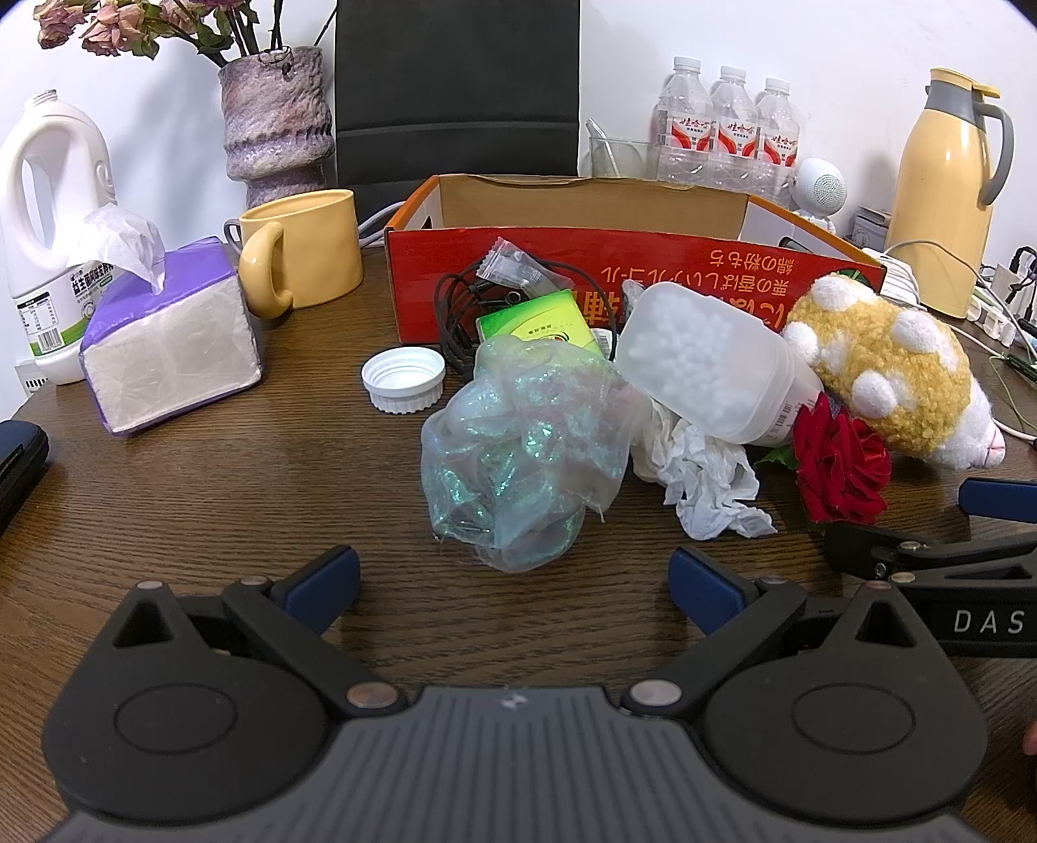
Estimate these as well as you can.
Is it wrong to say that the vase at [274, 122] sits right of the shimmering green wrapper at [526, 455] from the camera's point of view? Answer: yes
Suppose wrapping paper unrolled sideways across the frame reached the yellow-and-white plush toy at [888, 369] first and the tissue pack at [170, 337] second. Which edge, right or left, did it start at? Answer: right
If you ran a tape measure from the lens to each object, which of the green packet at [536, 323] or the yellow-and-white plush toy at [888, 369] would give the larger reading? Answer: the green packet
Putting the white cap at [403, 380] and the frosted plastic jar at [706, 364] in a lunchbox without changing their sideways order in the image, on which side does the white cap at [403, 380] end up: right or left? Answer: left
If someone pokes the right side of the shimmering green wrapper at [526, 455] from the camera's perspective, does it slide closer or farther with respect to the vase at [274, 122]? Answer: closer
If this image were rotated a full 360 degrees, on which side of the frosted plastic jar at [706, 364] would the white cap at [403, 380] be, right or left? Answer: left
